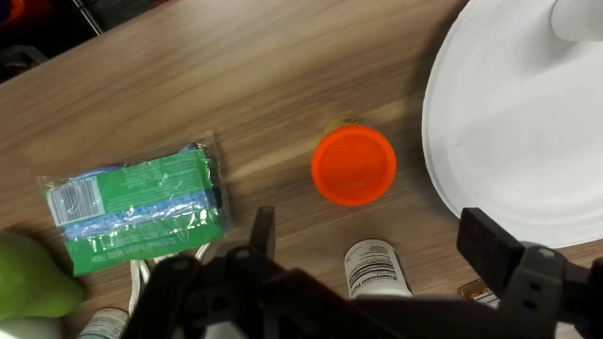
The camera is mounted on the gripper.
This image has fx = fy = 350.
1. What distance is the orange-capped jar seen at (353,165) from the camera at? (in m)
0.19
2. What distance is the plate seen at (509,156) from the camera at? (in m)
0.26
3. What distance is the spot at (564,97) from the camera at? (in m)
0.24
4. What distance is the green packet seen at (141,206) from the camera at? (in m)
0.24
